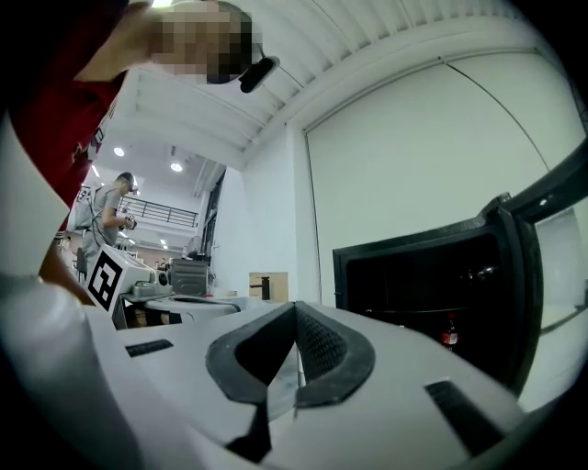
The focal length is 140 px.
camera to the spot at pixel <334, 188> distance pls
(Unit: meters) Digits only.

1.11

Give me the range from the camera to the spot at pixel <315, 143>. (Unit: meters) Digits only.

1.37

Which lies at the greater depth: the spot at pixel <346, 270> or the spot at pixel <310, 167>?

spot at pixel <310, 167>

How much distance lies between the spot at pixel <334, 188> and the spot at pixel <288, 173>, point to point? (Unit: meters) Digits only.

0.46

